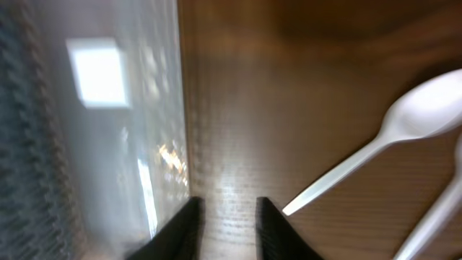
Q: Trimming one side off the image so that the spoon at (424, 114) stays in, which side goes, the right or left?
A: left
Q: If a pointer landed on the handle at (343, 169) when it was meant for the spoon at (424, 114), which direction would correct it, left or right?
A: right
